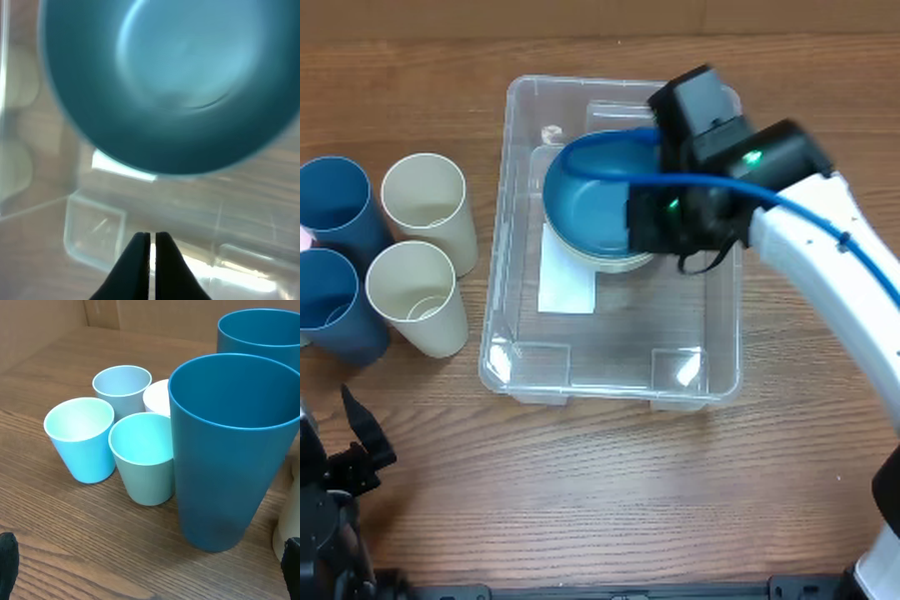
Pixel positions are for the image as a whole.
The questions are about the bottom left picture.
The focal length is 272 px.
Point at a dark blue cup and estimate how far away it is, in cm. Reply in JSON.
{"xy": [239, 442], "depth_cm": 15.3}
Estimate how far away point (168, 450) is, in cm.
31.5
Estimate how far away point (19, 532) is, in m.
0.293
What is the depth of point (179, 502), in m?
0.247
